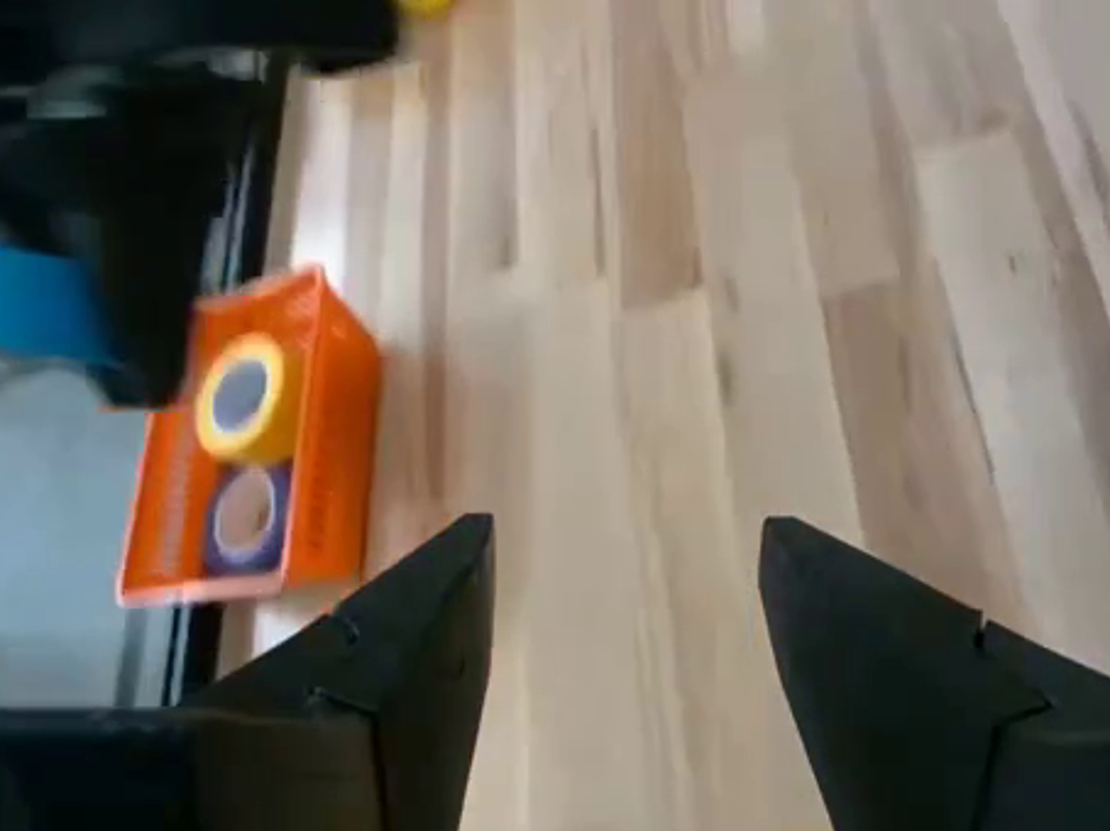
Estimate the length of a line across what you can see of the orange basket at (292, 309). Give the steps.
True size ≈ 11.7 cm
Edges: (148, 428), (372, 451)
Apparent size = √((372 − 148)² + (451 − 428)²) = 225 px
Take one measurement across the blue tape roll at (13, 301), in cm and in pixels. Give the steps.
True size ≈ 2.6 cm
Edges: (15, 355), (32, 252)
Apparent size = √((32 − 15)² + (355 − 252)²) = 104 px
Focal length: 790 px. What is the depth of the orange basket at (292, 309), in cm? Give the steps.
Distance = focal length × true size ÷ apparent size = 790 × 11.7 ÷ 225 = 41.1 cm
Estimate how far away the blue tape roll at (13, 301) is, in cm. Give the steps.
Distance = focal length × true size ÷ apparent size = 790 × 2.6 ÷ 104 = 19.8 cm
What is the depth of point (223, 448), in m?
0.369
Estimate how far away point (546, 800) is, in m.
0.296
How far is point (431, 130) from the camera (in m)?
0.458
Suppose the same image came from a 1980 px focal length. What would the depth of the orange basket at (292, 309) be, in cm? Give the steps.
Distance = focal length × true size ÷ apparent size = 1980 × 11.7 ÷ 225 = 103.0 cm
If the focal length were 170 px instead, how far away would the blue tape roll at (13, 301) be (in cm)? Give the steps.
Distance = focal length × true size ÷ apparent size = 170 × 2.6 ÷ 104 = 4.2 cm
